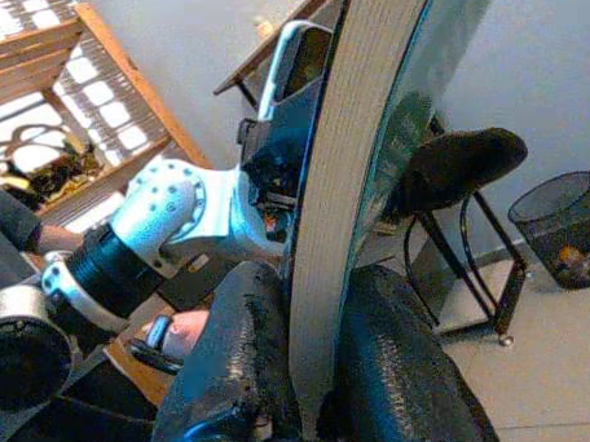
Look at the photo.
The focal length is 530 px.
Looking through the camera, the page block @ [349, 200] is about 0.064 m away.
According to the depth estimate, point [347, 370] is 0.068 m from the camera.
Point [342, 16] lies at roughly 0.061 m from the camera.
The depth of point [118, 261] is 0.315 m.
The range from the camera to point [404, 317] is 0.071 m.
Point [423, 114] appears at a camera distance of 0.072 m.
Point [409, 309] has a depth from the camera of 0.074 m.
